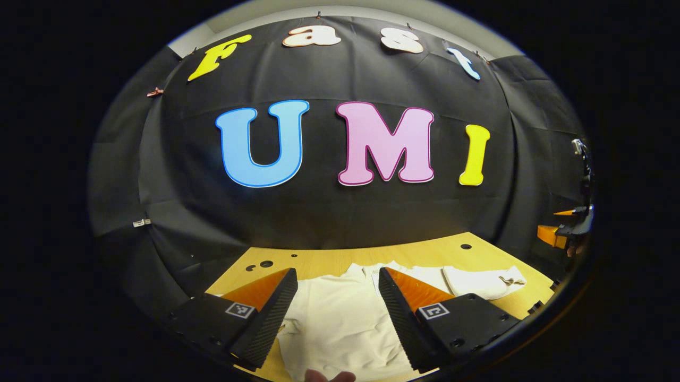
| depth reading for the wooden table at (x=329, y=260) (centimetres) | 58.3 |
| pixel (x=328, y=171) depth estimate (centimetres) | 55.1 |
| pixel (x=298, y=156) depth (centimetres) | 52.4 |
| estimated depth of the black cloth wall at (x=340, y=213) (centimetres) | 61.1 |
| pixel (x=340, y=283) camera distance (centimetres) | 43.3 |
| lens-to-cream-white garment at (x=334, y=318) distance (centimetres) | 29.1 |
| measured depth of pixel (x=455, y=292) (centimetres) | 30.0 |
| the wooden table at (x=329, y=260) distance from pixel (x=273, y=129) (centimetres) | 55.7 |
